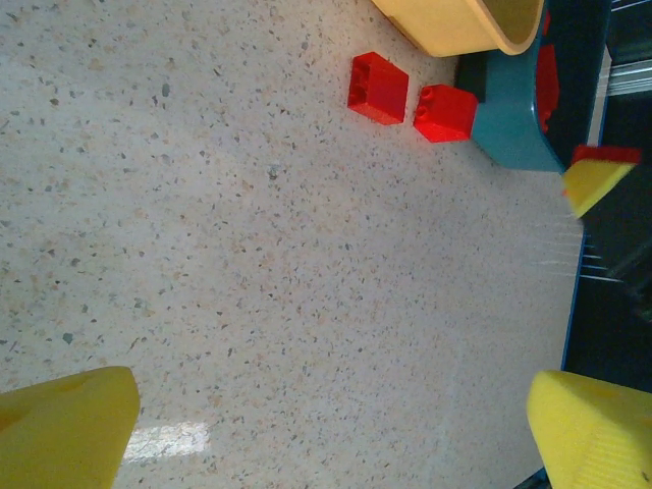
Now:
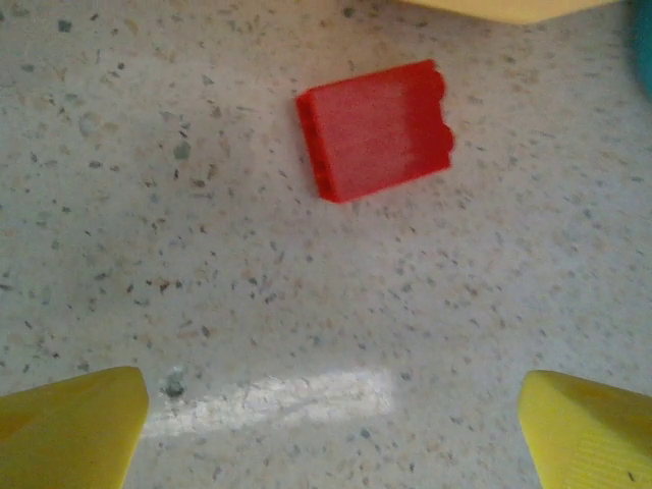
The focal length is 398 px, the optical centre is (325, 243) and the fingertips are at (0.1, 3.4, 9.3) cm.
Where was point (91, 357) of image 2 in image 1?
[241, 134]
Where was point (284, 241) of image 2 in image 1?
[333, 113]
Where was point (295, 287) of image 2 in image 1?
[333, 141]
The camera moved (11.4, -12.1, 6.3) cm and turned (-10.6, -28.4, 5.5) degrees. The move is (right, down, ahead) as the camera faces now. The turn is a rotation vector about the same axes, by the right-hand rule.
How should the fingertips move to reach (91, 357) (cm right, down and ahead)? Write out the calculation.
Match in image 1: (241, 134)
Lens distortion: small
With the camera's turn undone = (241, 134) rotated by (10.6, 28.4, -5.5) degrees = (429, 46)
Parallax in x = 429 − 91 = 338 px
Pixels from centre = 429 − 325 = 104 px
Depth = (focal length × move right − pixels from centre × move ahead) ÷ parallax = (398 × 11.4 − 104 × 6.3) ÷ 338 = (4537.2 − 655.2) ÷ 338 = 3882 ÷ 338 = 11.5 cm
Right of the camera = (x − centre x) × depth ÷ focal length = (91 − 325) × 11.5 ÷ 398 = -6.8 cm
Down from the camera = (y − centre y) × depth ÷ focal length = (357 − 243) × 11.5 ÷ 398 = 3.3 cm
From the fingertips = (right, down, depth) − fingertips = (-6.8, 3.3, 11.5) − (0.1, 3.4, 9.3) = (-6.9, -0.1, 2.2) cm
Is that point where the fingertips would close? no
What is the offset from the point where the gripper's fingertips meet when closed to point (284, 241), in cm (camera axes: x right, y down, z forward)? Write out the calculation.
Match in image 1: (333, 113)
Lens distortion: small
With the camera's turn undone = (333, 113) rotated by (10.6, 28.4, -5.5) degrees = (541, -15)
Parallax in x = 541 − 284 = 257 px
Pixels from centre = 541 − 325 = 216 px
Depth = (focal length × move right − pixels from centre × move ahead) ÷ parallax = (398 × 11.4 − 216 × 6.3) ÷ 257 = (4537.2 − 1360.8) ÷ 257 = 3176.4 ÷ 257 = 12.4 cm
Right of the camera = (x − centre x) × depth ÷ focal length = (284 − 325) × 12.4 ÷ 398 = -1.3 cm
Down from the camera = (y − centre y) × depth ÷ focal length = (241 − 243) × 12.4 ÷ 398 = -0.1 cm
From the fingertips = (right, down, depth) − fingertips = (-1.3, -0.1, 12.4) − (0.1, 3.4, 9.3) = (-1.4, -3.5, 3.1) cm
Is that point where the fingertips would close? no
